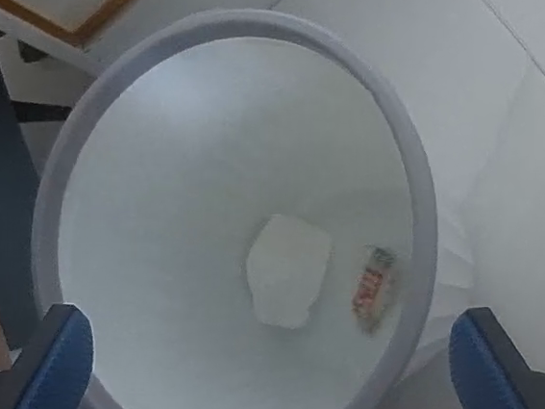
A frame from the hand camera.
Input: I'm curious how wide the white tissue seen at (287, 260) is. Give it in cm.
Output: 5.6
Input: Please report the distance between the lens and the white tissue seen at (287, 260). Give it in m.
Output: 0.414
